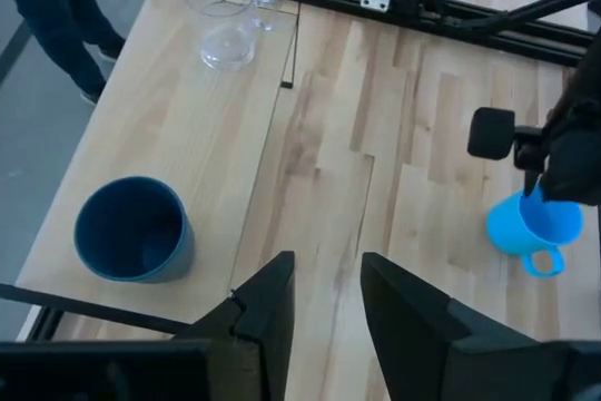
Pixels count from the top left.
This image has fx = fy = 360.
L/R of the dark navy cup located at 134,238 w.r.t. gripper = Left.
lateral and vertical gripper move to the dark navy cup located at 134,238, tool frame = 0.161 m to the left; 0.088 m down.
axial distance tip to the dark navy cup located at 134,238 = 0.204 m.
